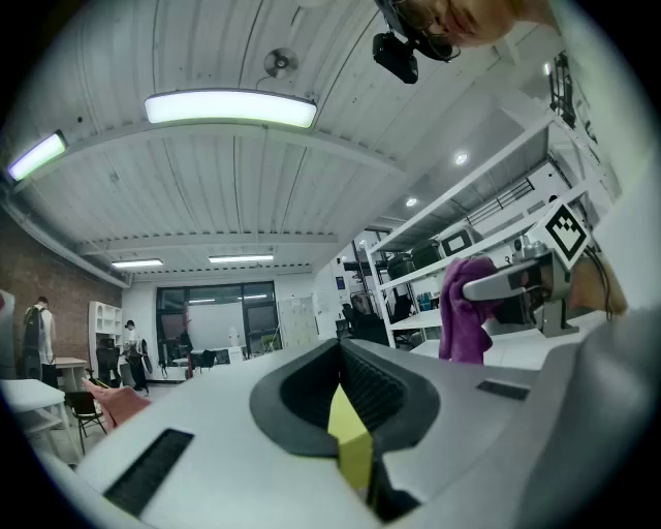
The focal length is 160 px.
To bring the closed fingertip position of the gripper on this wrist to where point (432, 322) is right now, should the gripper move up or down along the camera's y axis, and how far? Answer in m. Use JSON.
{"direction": "down", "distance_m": 0.425}

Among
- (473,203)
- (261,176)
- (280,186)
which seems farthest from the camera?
(280,186)

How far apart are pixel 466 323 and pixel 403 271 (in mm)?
1479

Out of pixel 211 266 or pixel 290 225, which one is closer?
pixel 290 225

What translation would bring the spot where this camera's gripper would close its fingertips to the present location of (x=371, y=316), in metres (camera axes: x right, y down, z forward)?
(0.578, 0.759, 2.195)

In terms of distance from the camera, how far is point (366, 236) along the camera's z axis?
727.2 centimetres

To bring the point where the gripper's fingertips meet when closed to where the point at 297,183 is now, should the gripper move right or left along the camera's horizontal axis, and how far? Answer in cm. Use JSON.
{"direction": "left", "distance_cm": 47.2}

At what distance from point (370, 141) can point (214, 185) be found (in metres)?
1.92

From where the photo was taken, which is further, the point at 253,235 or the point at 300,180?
the point at 253,235

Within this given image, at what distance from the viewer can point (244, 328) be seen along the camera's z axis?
3823 millimetres

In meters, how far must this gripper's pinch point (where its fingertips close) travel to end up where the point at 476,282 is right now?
0.17

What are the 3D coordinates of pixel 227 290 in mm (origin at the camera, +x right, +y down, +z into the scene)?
(-3048, 772, 3979)

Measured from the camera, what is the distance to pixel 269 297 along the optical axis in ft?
14.60

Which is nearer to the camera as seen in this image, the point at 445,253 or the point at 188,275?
the point at 445,253

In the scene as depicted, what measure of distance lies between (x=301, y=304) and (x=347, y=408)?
3578 millimetres

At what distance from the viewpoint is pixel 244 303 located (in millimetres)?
4077

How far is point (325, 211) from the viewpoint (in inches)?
102.07

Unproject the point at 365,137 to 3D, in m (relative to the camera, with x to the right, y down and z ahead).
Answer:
(0.350, -1.395, 1.429)

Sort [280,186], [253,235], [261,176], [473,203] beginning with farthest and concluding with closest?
[253,235] > [280,186] > [261,176] > [473,203]

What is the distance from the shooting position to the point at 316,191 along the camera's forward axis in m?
2.12

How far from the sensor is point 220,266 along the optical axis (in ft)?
11.77

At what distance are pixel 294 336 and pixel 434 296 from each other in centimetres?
533.7

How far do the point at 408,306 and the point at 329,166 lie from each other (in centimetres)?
304.1

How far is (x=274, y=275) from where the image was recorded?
14.923 ft

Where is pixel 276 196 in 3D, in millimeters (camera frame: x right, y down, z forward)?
(-799, -945, 2016)

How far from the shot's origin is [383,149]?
1.59 meters

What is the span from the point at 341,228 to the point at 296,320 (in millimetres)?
2577
